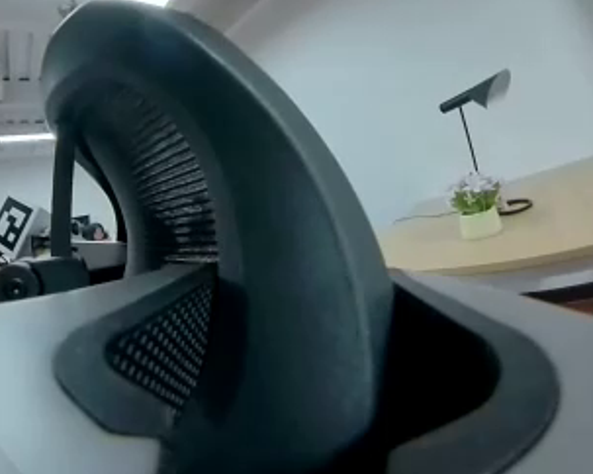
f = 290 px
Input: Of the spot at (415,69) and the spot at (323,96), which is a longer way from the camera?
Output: The spot at (323,96).
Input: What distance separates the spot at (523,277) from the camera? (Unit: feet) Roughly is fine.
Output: 2 feet.
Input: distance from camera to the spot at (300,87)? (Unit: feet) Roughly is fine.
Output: 6 feet.
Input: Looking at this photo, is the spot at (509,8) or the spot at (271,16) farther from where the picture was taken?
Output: The spot at (271,16).
